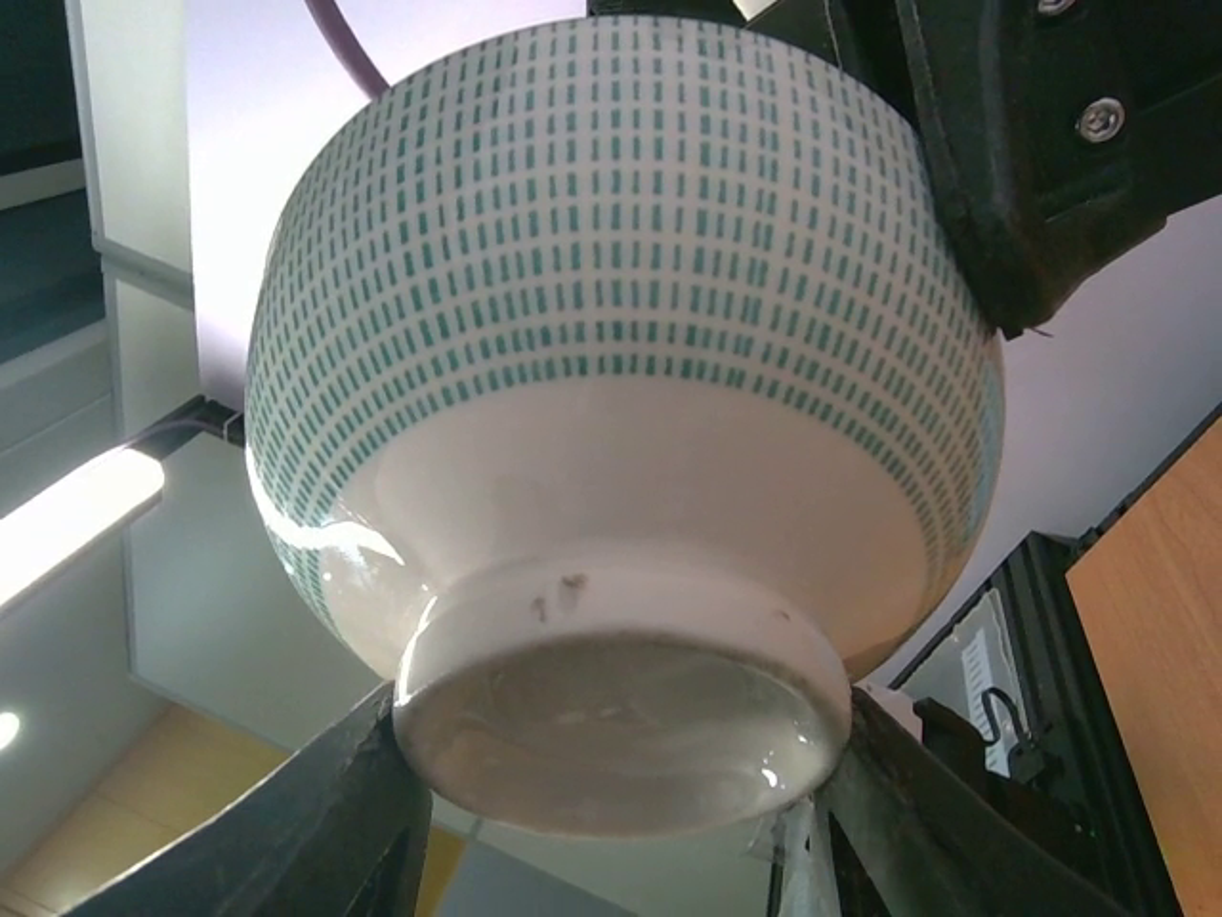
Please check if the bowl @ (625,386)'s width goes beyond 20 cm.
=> no
